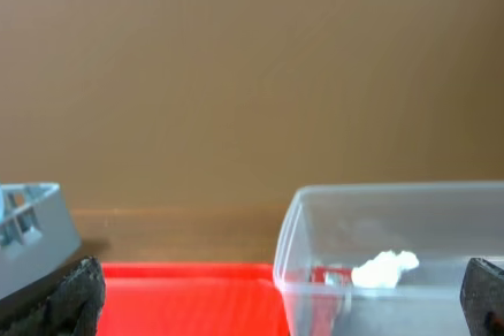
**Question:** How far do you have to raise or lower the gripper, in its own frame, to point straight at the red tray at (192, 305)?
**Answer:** down: 276 mm

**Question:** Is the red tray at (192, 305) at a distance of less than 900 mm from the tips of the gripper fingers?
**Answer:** yes

